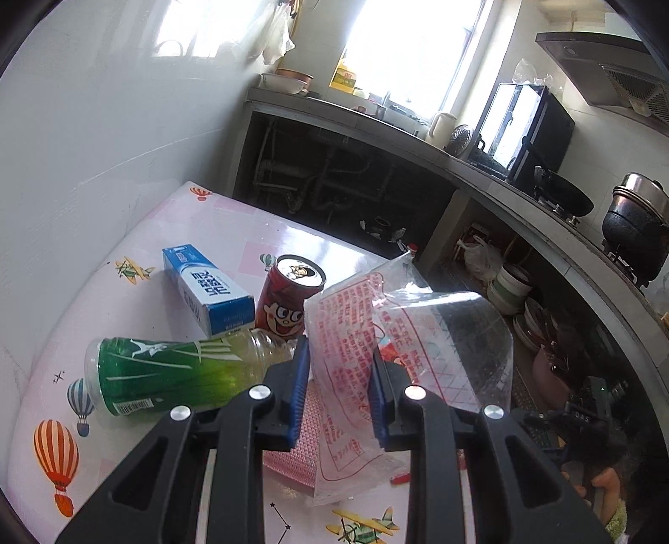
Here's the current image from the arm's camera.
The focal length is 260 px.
blue-and-white toothpaste box (x, y)	(209,288)
distance from camera to the surface at (398,219) (mm)	1528
bench (x, y)	(196,224)
green bottle (x, y)	(171,373)
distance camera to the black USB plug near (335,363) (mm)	Not found.
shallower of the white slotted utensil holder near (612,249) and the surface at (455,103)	No white slotted utensil holder in view.
distance the surface at (304,284) to the red cartoon can near (287,301) (mm)	26
